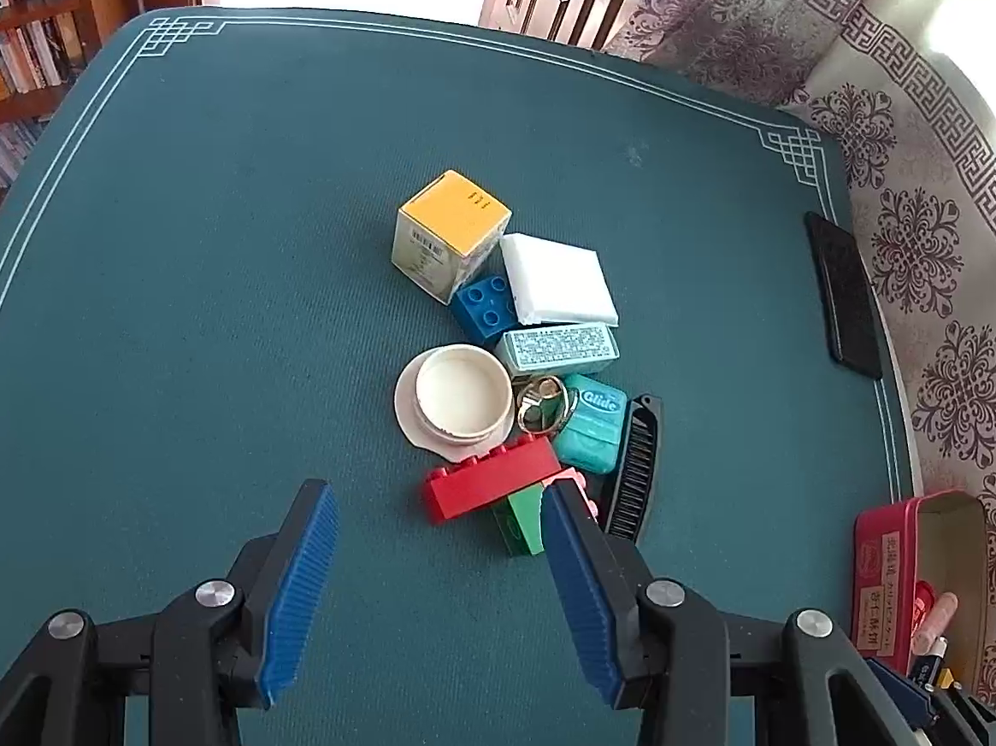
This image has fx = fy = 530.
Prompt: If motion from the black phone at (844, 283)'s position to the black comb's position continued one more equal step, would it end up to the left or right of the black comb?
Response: left

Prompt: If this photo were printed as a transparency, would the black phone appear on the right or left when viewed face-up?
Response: right

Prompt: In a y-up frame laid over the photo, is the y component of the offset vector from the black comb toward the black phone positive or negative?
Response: positive

